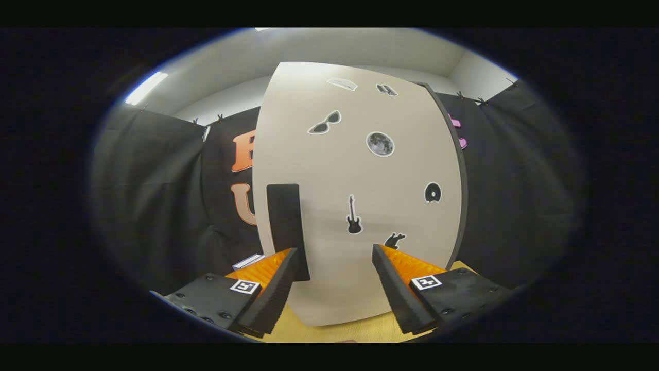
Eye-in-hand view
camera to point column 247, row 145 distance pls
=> 885 mm
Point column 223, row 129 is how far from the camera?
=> 932 mm
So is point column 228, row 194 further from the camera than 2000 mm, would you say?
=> No
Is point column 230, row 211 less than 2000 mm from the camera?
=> Yes
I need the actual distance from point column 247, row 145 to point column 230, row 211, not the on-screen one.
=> 474 mm
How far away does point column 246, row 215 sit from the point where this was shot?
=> 886 mm
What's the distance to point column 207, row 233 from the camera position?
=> 874 mm
